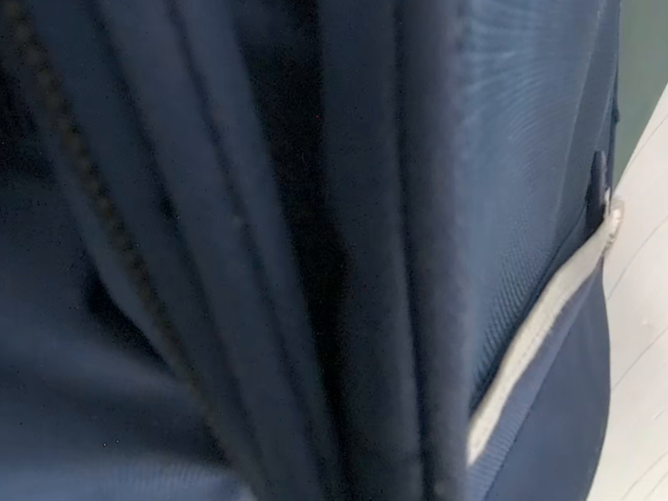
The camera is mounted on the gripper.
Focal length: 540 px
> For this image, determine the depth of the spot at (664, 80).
roughly 0.599 meters
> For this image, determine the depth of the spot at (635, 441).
roughly 0.615 meters
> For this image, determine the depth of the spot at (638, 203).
roughly 0.664 meters
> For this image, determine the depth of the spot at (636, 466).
roughly 0.610 meters
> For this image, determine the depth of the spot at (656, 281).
roughly 0.635 meters
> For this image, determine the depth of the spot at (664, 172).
roughly 0.652 meters
